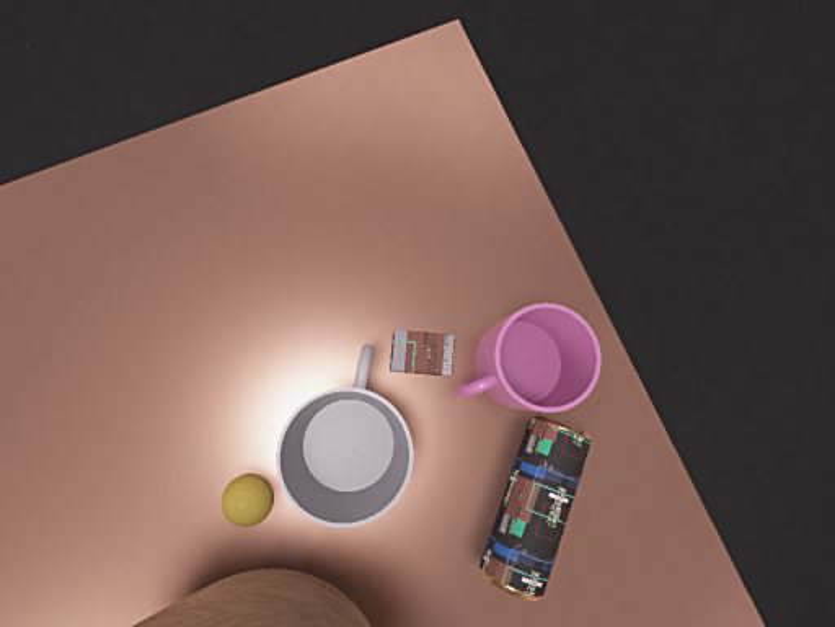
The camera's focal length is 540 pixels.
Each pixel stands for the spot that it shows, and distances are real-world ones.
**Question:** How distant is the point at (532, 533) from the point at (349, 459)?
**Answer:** 15.7 centimeters.

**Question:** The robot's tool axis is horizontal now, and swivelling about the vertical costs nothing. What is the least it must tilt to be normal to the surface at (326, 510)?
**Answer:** 4 deg.

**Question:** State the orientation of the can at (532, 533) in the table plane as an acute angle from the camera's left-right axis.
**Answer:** 69 deg.

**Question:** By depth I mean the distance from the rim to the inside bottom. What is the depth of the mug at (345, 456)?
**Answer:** 8.4 centimeters.

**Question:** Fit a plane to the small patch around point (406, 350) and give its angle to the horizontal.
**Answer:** 0 deg.

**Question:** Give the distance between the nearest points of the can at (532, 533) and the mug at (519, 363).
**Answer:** 0.5 centimeters.

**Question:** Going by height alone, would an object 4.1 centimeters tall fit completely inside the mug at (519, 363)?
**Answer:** Yes.

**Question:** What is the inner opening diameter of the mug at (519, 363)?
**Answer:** 7.5 centimeters.

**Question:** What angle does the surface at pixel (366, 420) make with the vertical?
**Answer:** 90 deg.

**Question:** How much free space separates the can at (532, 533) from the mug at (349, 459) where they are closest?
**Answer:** 9.0 centimeters.

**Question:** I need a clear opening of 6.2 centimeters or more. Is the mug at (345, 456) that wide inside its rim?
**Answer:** Yes.

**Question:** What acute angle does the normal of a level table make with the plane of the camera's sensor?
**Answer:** 80 deg.

